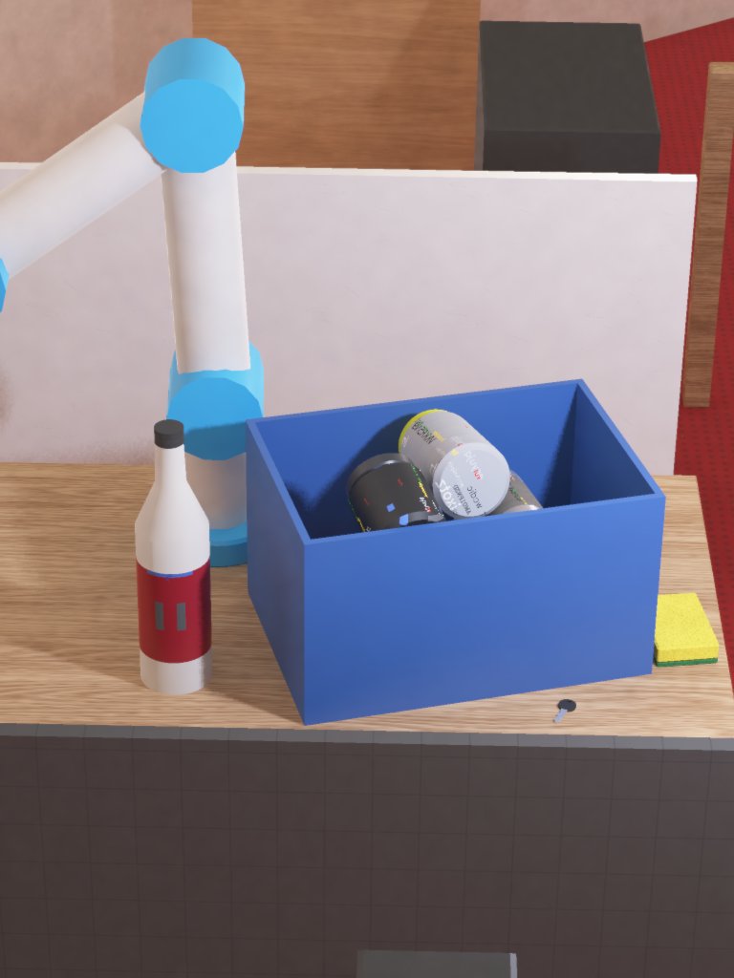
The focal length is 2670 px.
Relative to the camera, the jar at (391,495) sits at a depth of 2.68 m.
The distance from the camera to the key at (564,709) is 2.77 m.
The point at (514,680) has a depth from the camera of 2.79 m.
Seen from the camera, the point at (353,395) lies at a depth of 3.51 m.
The estimated depth of the sponge at (682,632) from the camera is 2.86 m.
From the viewpoint of this photo, the point at (270,571) is 2.82 m away.
